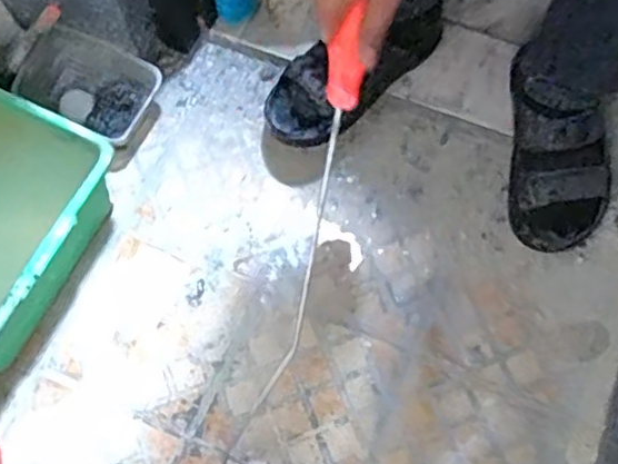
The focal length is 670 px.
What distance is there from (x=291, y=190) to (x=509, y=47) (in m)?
0.354

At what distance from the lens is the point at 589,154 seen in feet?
2.711

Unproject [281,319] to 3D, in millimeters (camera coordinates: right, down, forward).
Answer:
(-33, 108, 814)

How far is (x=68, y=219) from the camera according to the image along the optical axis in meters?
0.737

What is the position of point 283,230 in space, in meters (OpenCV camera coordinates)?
(-0.032, 0.000, 0.864)

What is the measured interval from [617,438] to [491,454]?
0.446 feet

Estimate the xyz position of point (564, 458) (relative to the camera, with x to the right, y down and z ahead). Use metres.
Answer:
(0.291, 0.259, 0.754)

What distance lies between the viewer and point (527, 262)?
2.774 ft

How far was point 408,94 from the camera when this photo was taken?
36.27 inches

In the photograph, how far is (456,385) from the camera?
79.6cm

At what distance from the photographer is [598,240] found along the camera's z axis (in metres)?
0.856

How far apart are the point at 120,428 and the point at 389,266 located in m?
0.382

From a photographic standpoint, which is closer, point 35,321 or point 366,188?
point 35,321

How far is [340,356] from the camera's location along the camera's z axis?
2.630 ft

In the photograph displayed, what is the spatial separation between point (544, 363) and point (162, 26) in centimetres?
64.6

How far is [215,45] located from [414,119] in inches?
11.77

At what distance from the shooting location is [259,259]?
0.851 m

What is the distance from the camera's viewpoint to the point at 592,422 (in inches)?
30.27

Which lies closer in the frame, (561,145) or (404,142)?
(561,145)

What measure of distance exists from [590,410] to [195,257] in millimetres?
512
